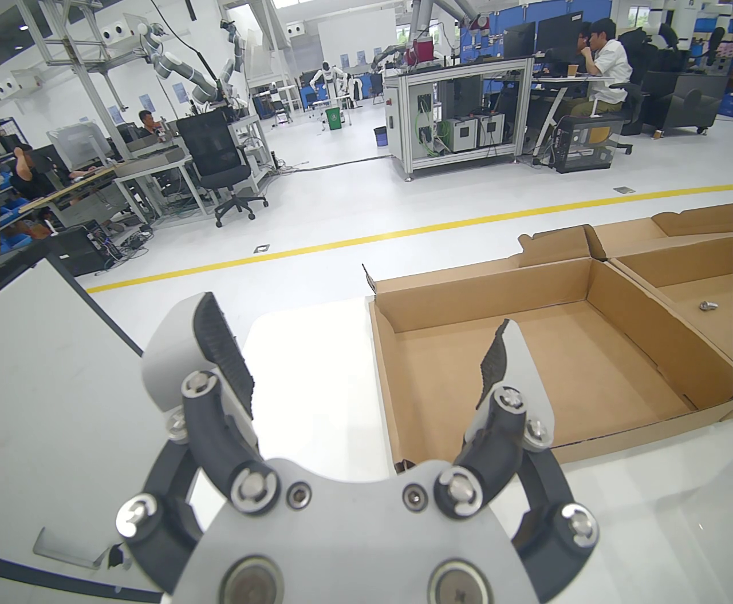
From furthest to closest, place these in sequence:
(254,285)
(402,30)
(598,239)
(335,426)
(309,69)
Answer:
(309,69) → (402,30) → (254,285) → (598,239) → (335,426)

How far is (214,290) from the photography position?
201.6 centimetres

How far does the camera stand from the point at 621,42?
2192 mm

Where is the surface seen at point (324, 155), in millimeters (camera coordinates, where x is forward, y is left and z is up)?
(4334, 519, 2416)

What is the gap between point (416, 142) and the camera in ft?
9.470

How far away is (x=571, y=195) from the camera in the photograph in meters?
2.183

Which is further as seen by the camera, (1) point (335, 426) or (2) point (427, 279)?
(2) point (427, 279)

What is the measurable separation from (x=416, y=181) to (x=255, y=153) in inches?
94.69

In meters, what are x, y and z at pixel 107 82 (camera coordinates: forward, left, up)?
(3.289, 3.356, 3.005)

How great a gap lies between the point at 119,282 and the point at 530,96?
469.3cm

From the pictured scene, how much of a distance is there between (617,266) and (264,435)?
0.500 metres

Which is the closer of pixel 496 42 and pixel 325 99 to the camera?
pixel 496 42

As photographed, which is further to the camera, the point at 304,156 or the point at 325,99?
the point at 325,99

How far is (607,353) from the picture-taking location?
0.319 m

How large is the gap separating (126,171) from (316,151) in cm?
274.6

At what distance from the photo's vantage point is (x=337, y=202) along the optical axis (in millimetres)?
2888

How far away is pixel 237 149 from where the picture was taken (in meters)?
2.998

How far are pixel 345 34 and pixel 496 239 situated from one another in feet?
18.049

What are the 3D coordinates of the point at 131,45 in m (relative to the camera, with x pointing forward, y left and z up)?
(3.079, 2.863, 3.316)

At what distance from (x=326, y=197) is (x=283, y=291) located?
5.506 feet

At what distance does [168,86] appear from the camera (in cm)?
360.7

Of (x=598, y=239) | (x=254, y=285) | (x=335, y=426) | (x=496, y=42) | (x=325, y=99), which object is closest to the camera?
(x=335, y=426)

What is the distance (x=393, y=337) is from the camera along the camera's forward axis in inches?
14.84
